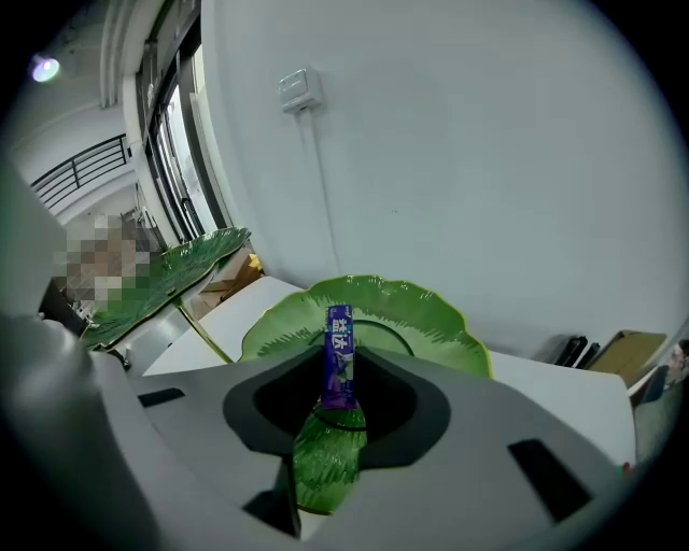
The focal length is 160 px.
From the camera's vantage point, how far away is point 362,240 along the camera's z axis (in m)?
0.404

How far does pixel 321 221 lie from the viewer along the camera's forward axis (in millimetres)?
425

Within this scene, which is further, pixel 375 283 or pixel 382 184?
pixel 382 184

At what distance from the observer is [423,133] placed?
21.5cm

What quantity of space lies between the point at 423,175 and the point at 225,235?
327 mm

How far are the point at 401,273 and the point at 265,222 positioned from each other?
0.467 metres

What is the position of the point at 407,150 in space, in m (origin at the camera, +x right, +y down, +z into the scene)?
(0.119, -0.220, 0.245)

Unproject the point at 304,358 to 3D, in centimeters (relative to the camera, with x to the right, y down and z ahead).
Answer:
(-2.2, 5.1, 8.5)

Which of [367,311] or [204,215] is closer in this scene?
[367,311]

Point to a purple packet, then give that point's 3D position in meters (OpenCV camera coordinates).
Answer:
(339, 356), at (-0.002, 0.058, 0.102)

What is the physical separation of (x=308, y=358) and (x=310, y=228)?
0.413m

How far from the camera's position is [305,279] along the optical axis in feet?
1.983

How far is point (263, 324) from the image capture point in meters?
0.152

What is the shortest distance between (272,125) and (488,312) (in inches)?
28.79

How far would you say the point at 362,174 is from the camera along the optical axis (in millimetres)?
311

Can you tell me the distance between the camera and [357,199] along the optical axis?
1.140 feet

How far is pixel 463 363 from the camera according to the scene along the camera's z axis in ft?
0.314
